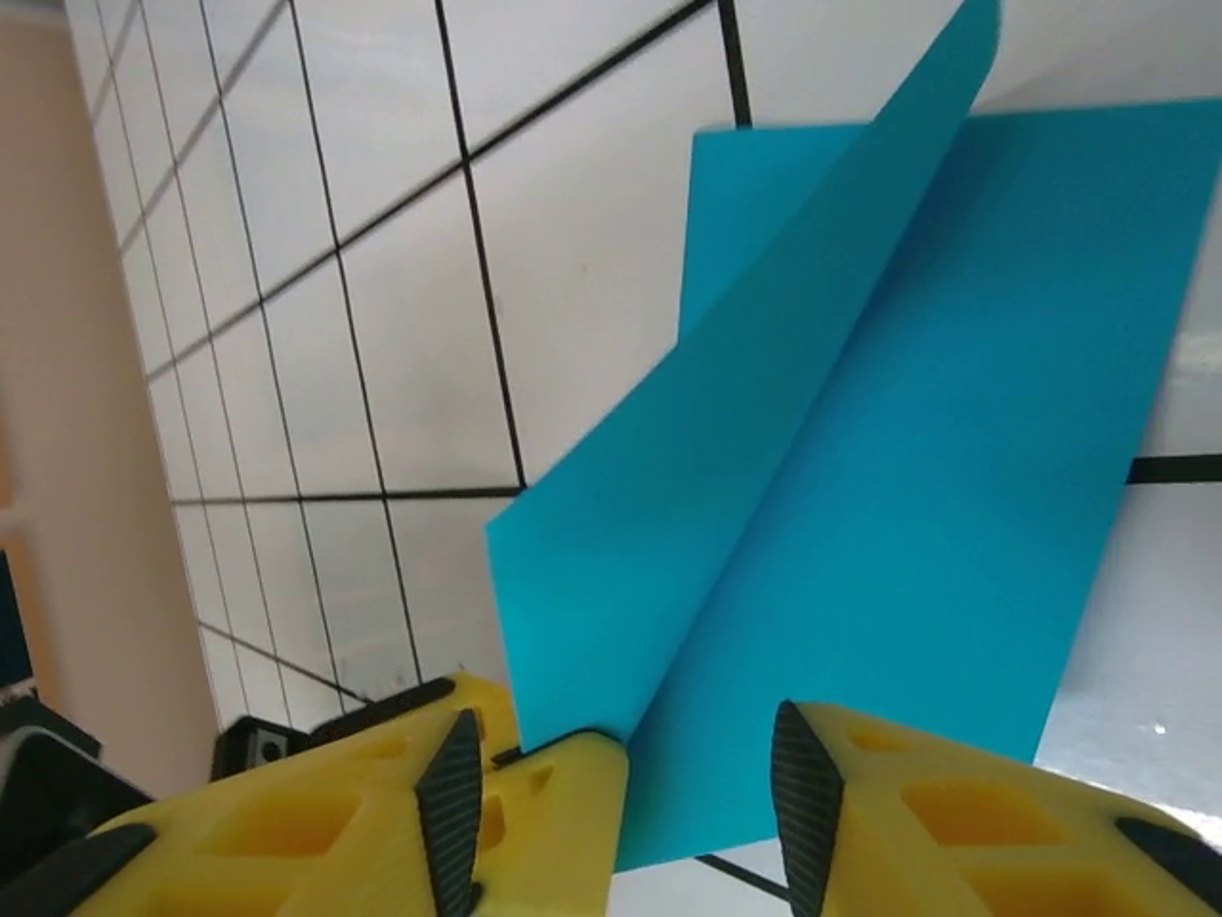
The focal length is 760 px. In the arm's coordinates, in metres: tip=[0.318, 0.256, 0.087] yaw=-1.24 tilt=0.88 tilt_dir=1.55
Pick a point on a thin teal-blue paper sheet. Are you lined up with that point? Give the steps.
Thin teal-blue paper sheet: at (850, 501)
Spot straight below the gripper: (918, 596)
Offset right in the picture ≈ -0.015 m
Offset up in the picture ≈ 0.016 m
Picture right, in the arm's axes = (cos(yaw), sin(yaw)) = (cos(-1.24), sin(-1.24)) = (0.325, -0.946)
Picture up, in the arm's axes = (-sin(yaw), cos(yaw)) = (0.946, 0.325)
Move = offset right × picture right + offset up × picture up = -0.015 × (0.325, -0.946) + 0.016 × (0.946, 0.325) = (0.010, 0.019) m
Goal = tip + move = (0.318, 0.256) + (0.010, 0.019) = (0.328, 0.275) m
Length of the move = √(0.010² + 0.019²) = 0.021 m
Lined up (within 0.02 m)? 0.021 ≥ 0.02, so no
